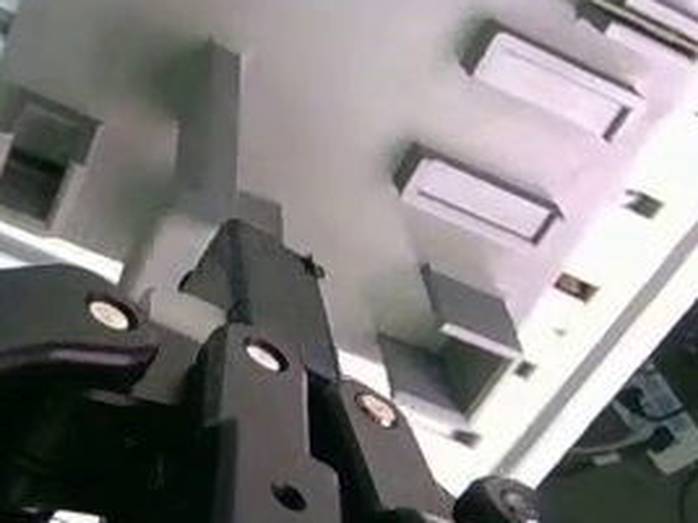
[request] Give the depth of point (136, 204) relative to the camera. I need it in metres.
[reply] Around 0.372 metres.
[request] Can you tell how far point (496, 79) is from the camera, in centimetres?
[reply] 35.3 centimetres, roughly.
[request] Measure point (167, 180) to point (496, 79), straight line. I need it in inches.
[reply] Straight line: 4.6 inches.
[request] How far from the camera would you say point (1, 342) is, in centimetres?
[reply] 9.8 centimetres from the camera.
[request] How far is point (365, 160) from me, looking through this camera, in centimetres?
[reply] 37.2 centimetres.
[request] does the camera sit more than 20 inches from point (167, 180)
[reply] no
